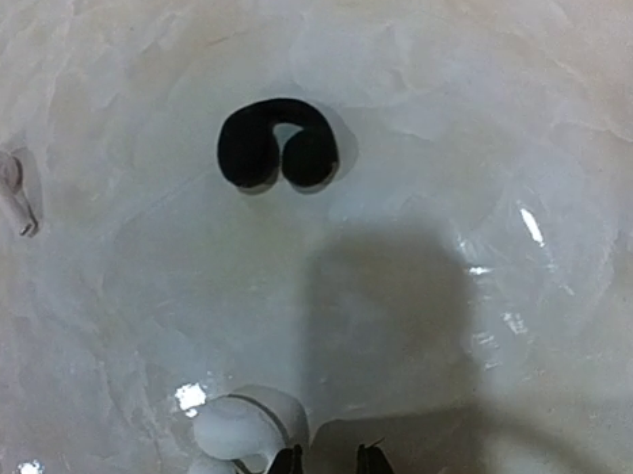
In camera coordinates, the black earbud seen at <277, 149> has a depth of 10.5 cm.
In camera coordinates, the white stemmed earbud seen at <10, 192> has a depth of 12.1 cm.
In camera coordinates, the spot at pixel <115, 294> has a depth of 11.7 cm.
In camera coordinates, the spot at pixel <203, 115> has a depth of 11.6 cm.
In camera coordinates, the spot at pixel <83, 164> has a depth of 12.5 cm.
